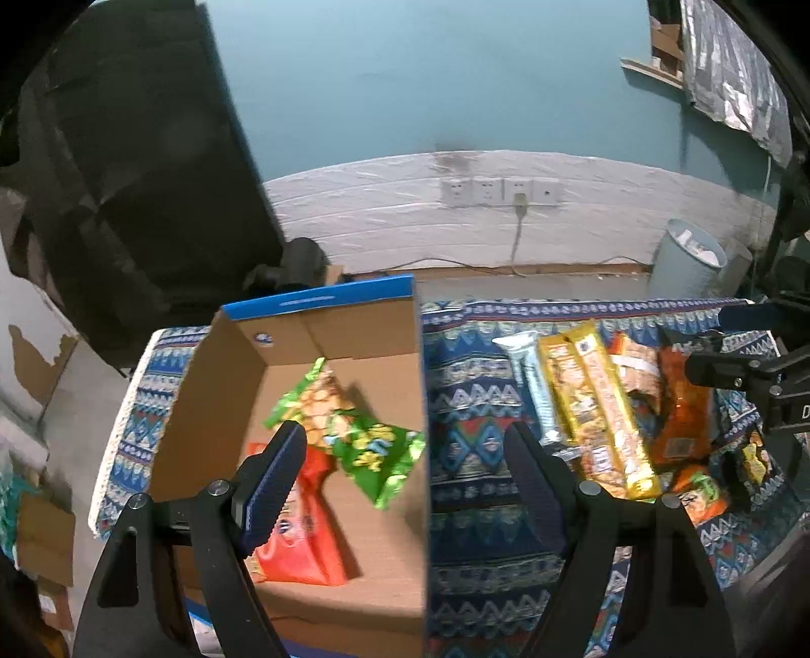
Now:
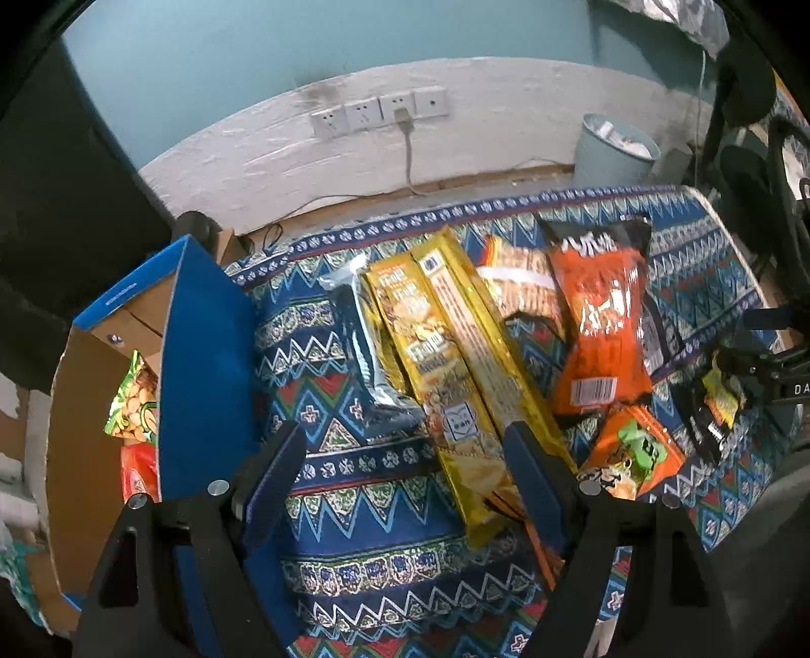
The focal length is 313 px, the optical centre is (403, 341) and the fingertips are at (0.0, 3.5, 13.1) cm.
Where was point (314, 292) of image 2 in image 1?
[491, 350]
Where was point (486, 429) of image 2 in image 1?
[615, 466]
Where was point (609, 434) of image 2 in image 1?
[683, 479]
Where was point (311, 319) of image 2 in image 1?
[491, 371]
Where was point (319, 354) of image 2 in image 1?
[499, 400]
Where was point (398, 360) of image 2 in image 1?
[561, 412]
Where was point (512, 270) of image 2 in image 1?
[635, 360]
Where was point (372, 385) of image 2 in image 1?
[548, 428]
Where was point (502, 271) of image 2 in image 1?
[629, 360]
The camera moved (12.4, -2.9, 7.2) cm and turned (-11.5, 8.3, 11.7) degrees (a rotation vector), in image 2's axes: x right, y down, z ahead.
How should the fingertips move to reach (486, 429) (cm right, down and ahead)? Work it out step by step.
Match in image 1: (615, 466)
Lens distortion: too large to triangulate
Depth ≈ 19.5 cm
Right of the camera ≈ 5.5 cm
Down from the camera ≈ 5.8 cm
From the fingertips = (right, down, depth) − fingertips = (5.5, 5.8, 19.5) − (0.0, 3.5, 13.1) = (5.5, 2.3, 6.4) cm
Between the fingers? no
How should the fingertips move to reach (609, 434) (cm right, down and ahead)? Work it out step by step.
Match in image 1: (683, 479)
Lens distortion: too large to triangulate
Depth ≈ 18.2 cm
Right of the camera ≈ 14.9 cm
Down from the camera ≈ 6.7 cm
From the fingertips = (right, down, depth) − fingertips = (14.9, 6.7, 18.2) − (0.0, 3.5, 13.1) = (14.9, 3.2, 5.1) cm
Between the fingers? no
